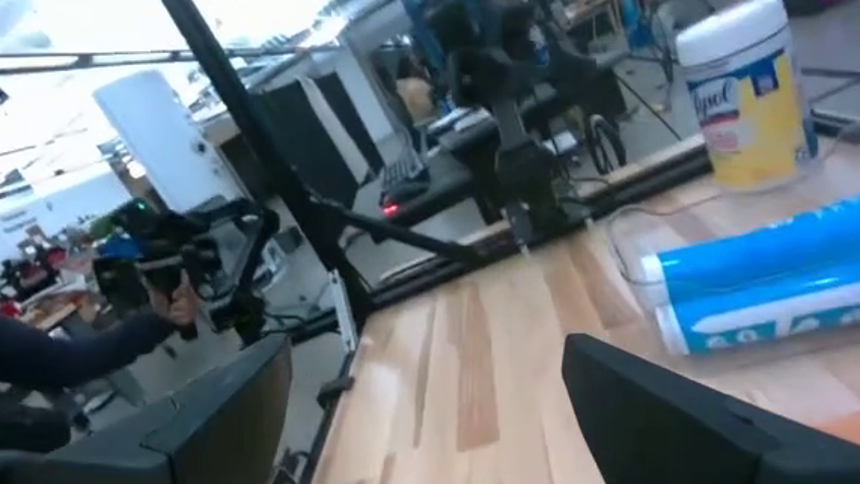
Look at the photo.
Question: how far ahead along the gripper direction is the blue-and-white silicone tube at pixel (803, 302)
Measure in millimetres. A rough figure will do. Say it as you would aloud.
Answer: Two hundred fifty-one millimetres

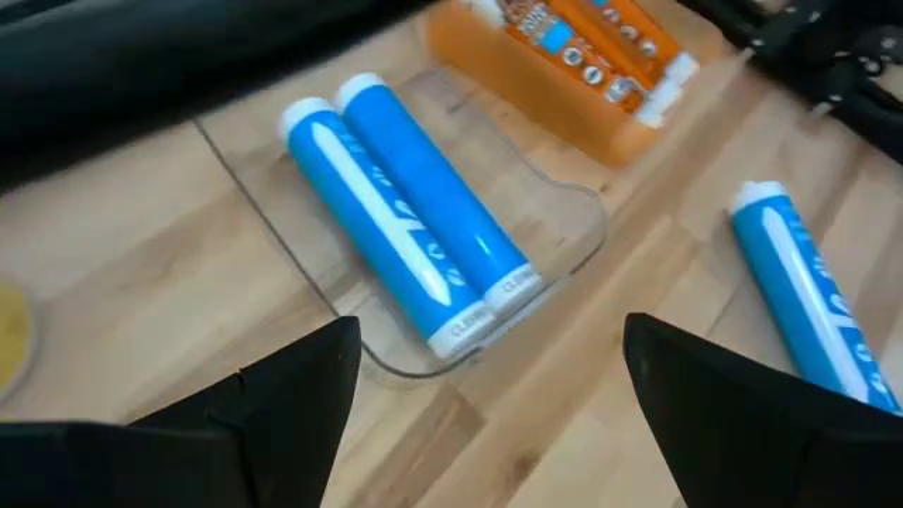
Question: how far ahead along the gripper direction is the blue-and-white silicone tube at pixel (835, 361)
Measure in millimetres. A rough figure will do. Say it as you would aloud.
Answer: Two hundred ten millimetres

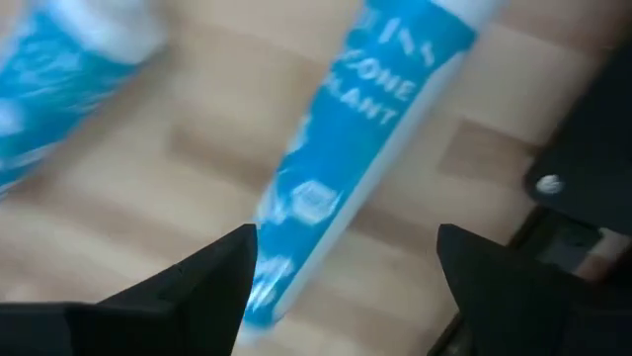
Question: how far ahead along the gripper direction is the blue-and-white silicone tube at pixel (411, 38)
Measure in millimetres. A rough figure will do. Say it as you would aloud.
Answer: Thirty-two millimetres

